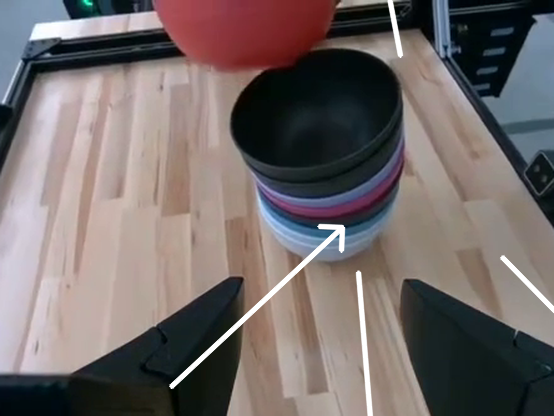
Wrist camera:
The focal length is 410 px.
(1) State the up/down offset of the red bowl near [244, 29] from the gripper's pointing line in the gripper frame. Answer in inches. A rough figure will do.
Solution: 4 in up
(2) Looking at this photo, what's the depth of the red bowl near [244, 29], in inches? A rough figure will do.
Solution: about 12 in
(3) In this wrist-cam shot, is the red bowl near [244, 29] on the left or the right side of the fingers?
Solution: left
